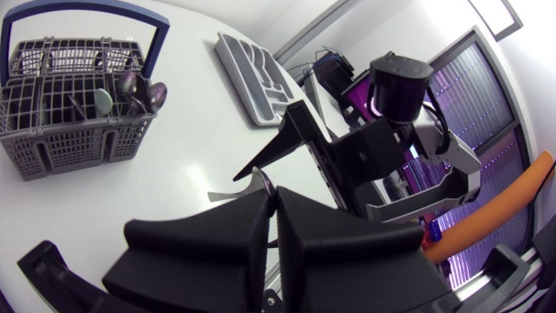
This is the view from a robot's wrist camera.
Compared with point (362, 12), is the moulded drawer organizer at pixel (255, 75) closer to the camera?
yep

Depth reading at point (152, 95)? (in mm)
200 mm

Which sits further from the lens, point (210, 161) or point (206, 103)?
point (206, 103)

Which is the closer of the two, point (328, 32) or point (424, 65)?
point (424, 65)

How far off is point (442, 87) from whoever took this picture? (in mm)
1754 mm

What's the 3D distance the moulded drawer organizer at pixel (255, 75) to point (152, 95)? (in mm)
466 mm

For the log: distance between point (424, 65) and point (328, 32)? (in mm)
1633 mm

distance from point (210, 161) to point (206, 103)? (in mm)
158 mm

